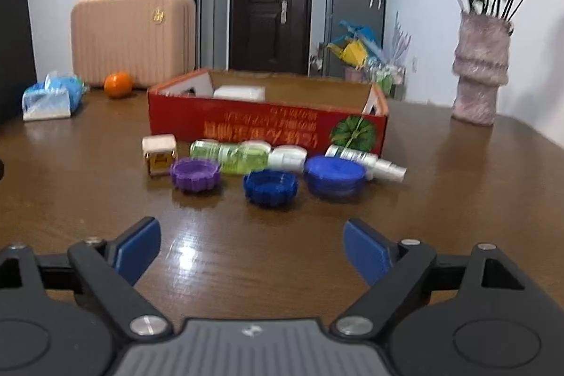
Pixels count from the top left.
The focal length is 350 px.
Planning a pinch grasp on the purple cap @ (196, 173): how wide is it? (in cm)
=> 5 centimeters
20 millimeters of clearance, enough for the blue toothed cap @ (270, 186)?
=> No.
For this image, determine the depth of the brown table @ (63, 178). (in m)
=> It's roughly 0.37 meters from the lens.
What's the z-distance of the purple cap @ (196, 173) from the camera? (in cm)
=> The purple cap @ (196, 173) sits about 36 centimeters away.
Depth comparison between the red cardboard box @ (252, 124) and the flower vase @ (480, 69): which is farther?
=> The more distant is the flower vase.
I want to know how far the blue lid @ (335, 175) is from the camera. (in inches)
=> It's about 14 inches away.
